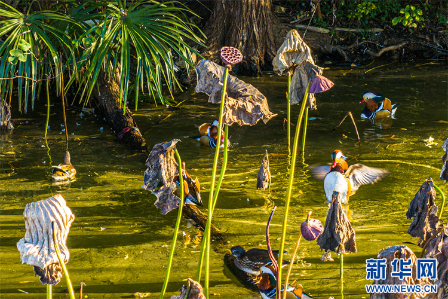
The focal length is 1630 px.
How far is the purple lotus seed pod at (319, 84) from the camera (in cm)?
529.9
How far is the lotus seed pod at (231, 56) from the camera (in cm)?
529.9
